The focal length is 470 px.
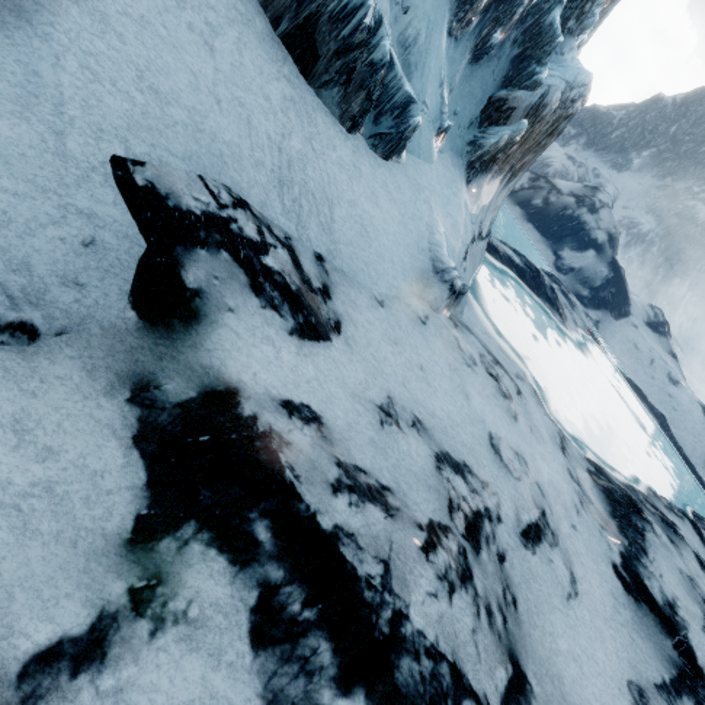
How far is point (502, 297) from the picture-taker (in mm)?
17937

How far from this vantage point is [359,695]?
9.59 ft

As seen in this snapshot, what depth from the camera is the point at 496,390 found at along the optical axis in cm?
878

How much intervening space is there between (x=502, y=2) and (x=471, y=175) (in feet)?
12.5

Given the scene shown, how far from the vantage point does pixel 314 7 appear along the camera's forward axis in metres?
6.31

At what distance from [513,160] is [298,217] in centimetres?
1111

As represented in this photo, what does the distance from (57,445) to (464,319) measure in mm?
9477

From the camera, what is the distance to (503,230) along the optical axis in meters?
61.6

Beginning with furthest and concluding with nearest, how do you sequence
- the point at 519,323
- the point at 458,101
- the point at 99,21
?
the point at 519,323 → the point at 458,101 → the point at 99,21

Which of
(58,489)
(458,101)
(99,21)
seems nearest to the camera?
(58,489)

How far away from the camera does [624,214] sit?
2818 inches

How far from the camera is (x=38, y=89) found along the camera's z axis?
11.6 feet

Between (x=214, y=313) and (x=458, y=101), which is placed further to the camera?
(x=458, y=101)

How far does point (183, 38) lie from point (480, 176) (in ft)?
33.0

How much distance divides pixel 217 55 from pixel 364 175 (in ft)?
9.90

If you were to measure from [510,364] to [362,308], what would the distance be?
6.70 metres

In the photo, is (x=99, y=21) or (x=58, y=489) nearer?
(x=58, y=489)

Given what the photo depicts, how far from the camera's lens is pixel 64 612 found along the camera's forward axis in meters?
2.30

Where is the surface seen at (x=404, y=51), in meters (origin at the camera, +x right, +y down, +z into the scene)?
(1.05, -5.96, 9.32)

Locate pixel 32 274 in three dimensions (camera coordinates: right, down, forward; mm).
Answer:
(-2135, -522, 3161)

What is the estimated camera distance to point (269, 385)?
4083mm

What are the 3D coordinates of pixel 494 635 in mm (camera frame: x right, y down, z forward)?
(1337, 2655, 4281)
